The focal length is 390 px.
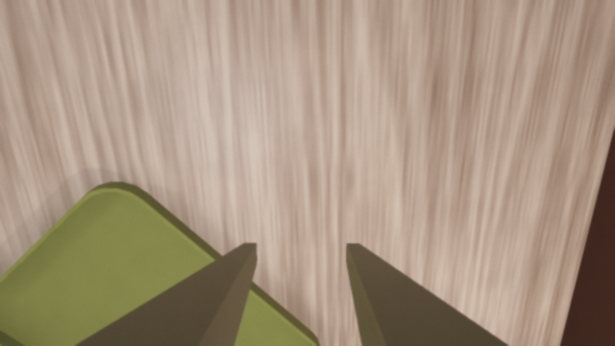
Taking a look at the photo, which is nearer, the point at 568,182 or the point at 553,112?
the point at 553,112

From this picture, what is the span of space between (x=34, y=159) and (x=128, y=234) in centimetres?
8.0

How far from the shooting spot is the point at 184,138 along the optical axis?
0.889ft

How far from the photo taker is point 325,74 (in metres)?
0.27

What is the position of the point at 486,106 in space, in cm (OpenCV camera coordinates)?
(13.2, -4.9, 28.6)

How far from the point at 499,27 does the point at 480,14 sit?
16 millimetres

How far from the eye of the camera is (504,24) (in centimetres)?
26.7

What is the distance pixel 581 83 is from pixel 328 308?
0.867ft

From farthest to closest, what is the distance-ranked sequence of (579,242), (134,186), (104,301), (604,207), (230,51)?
(604,207) > (579,242) > (104,301) > (134,186) > (230,51)

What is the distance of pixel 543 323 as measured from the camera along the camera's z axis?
1.191 ft

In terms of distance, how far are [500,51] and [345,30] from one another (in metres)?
0.11

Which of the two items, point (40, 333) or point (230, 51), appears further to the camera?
point (40, 333)

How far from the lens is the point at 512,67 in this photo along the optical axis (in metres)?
0.28

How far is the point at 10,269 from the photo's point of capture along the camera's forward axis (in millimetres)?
276

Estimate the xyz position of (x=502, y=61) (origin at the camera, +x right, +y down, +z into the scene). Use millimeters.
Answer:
(138, -79, 276)

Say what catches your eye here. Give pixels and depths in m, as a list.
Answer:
- tray [118, 274]: 0.297 m

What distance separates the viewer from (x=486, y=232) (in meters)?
0.32

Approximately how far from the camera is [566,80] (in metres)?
0.28
